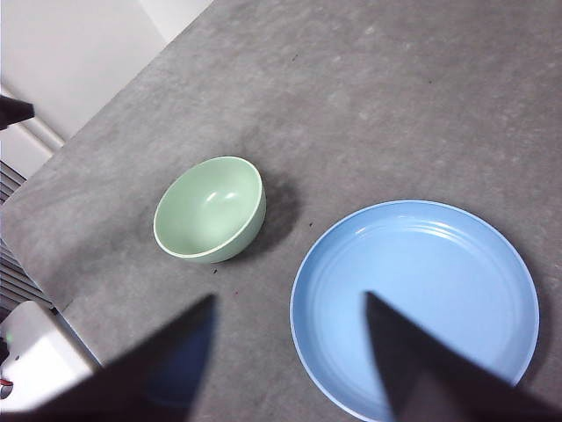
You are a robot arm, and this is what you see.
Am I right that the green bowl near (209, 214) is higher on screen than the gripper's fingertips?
Yes.
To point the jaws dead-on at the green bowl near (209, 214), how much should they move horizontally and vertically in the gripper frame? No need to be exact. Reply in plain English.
To center the green bowl near (209, 214) on the tool axis, the gripper moves 4 inches to the left and 5 inches down.
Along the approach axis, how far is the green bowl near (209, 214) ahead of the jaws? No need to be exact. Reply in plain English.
Along the gripper's pointing direction, the green bowl lies ahead of the fingertips by 15 inches.
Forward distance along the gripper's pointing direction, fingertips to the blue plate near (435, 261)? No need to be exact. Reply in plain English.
Along where the gripper points, the separation between its tips and the blue plate is 9 inches.
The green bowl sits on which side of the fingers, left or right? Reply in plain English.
Relative to the end effector, the green bowl falls on the left.
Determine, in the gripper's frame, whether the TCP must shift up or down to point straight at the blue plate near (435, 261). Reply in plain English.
For pointing at the blue plate near (435, 261), the required vertical shift in gripper coordinates is down.
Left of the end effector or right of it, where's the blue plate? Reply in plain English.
To grasp the blue plate, the jaws have to slide right.
